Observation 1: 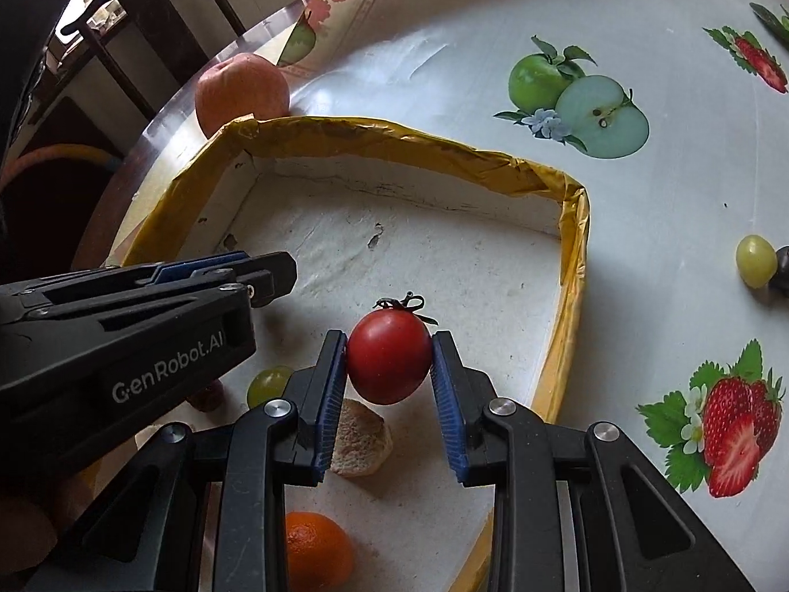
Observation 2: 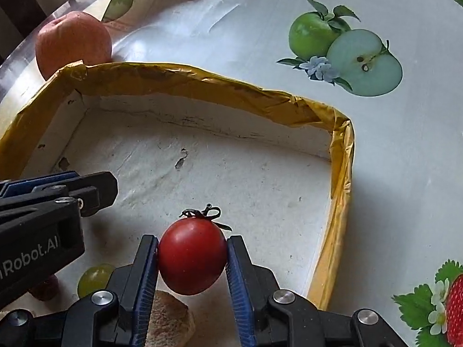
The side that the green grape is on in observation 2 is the left.
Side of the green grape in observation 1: left.
